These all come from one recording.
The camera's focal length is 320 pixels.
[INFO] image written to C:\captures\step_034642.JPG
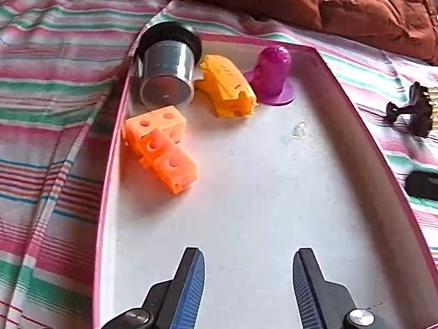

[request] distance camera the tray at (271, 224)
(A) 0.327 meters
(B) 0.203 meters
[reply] (B) 0.203 meters
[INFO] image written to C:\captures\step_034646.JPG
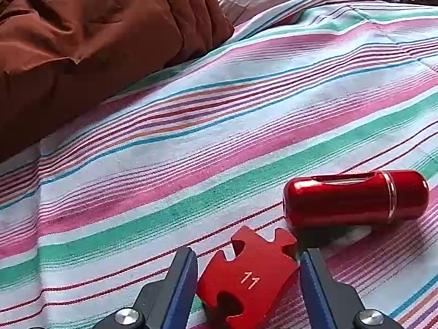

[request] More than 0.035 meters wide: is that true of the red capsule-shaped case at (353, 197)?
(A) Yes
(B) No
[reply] (B) No
